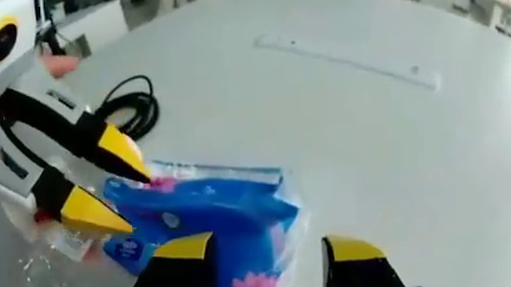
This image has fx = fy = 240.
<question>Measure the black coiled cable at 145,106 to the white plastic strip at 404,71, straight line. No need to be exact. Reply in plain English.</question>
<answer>A string stretched from the black coiled cable at 145,106 to the white plastic strip at 404,71 would measure 14 inches.</answer>
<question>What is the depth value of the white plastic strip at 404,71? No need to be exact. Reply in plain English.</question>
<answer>Looking through the camera, the white plastic strip at 404,71 is about 12 inches away.</answer>
